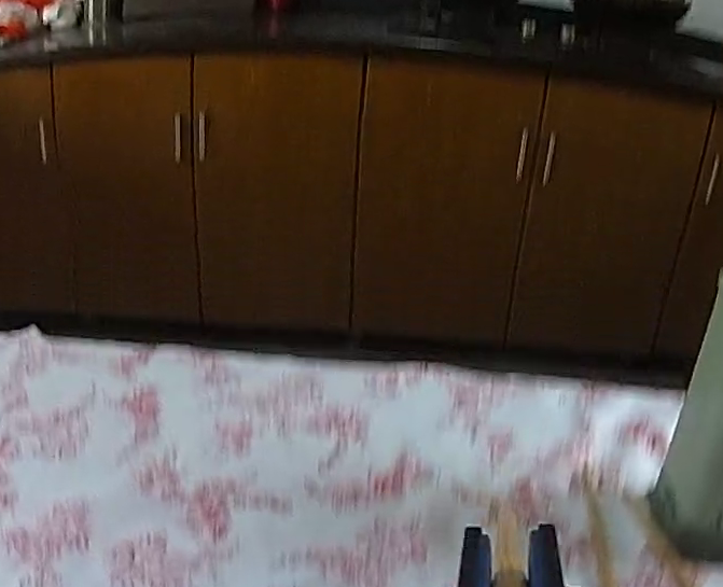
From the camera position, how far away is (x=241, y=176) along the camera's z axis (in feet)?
4.686

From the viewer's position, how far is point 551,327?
1.520 metres

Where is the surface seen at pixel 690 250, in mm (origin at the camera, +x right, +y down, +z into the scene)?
(738, -115, 1375)

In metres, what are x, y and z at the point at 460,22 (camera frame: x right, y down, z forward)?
(0.205, -0.646, 1.465)

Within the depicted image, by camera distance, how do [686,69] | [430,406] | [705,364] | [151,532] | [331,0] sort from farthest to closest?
[331,0]
[686,69]
[430,406]
[151,532]
[705,364]

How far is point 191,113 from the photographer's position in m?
1.376

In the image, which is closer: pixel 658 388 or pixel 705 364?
pixel 705 364

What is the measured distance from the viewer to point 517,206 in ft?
4.559

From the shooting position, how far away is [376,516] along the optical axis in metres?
0.322

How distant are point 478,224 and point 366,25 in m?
0.540

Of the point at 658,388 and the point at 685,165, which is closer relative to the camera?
the point at 685,165

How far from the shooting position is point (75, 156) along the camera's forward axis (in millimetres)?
1444

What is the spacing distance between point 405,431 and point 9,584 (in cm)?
24.0

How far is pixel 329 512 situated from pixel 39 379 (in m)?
0.237

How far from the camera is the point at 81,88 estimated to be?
1370 millimetres

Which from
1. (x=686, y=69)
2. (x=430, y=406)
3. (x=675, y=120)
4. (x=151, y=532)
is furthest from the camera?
(x=686, y=69)

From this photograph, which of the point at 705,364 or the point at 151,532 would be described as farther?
the point at 151,532

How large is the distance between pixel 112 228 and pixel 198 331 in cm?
34.0

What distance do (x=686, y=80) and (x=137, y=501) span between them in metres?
1.321

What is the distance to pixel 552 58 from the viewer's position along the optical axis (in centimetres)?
124.3

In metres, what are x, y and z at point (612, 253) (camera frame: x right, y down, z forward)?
(0.556, -0.098, 1.408)

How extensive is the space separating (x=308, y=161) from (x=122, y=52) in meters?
0.498

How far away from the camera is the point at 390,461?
0.359 m
